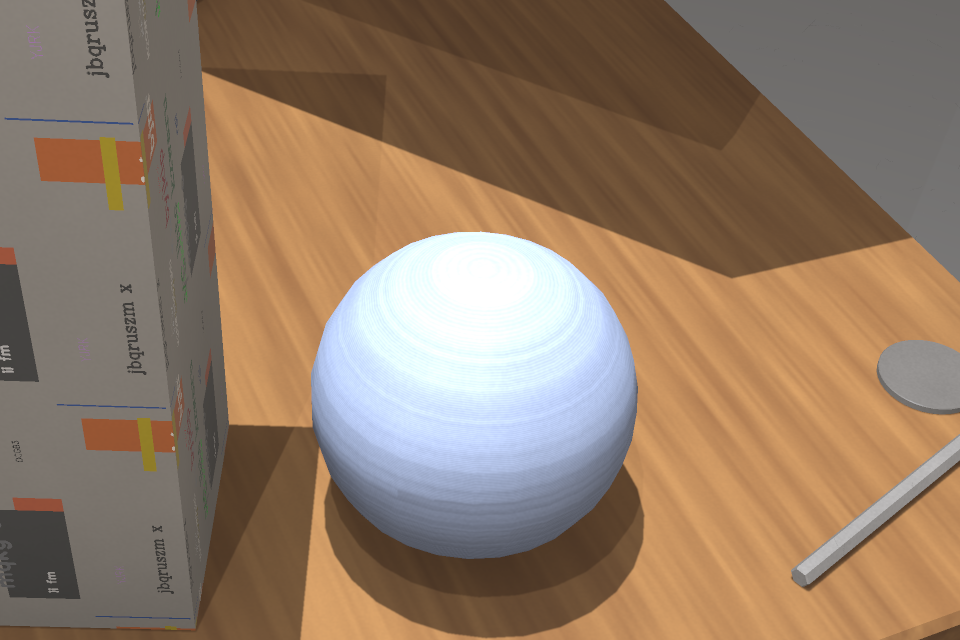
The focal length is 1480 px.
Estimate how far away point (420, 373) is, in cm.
27.1
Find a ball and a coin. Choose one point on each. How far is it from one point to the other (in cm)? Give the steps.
Ball: at (474, 395), depth ≈ 26.9 cm
Coin: at (922, 375), depth ≈ 36.2 cm
Gap in the image plane ≈ 10.9 cm
Depth gap = 36.2 - 26.9 = 9.3 cm
Straight-line distance = √(gap in the image plane² + depth gap²) = √(10.9² + 9.3²) = 14.3 cm
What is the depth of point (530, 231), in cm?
40.1
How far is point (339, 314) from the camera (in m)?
0.29
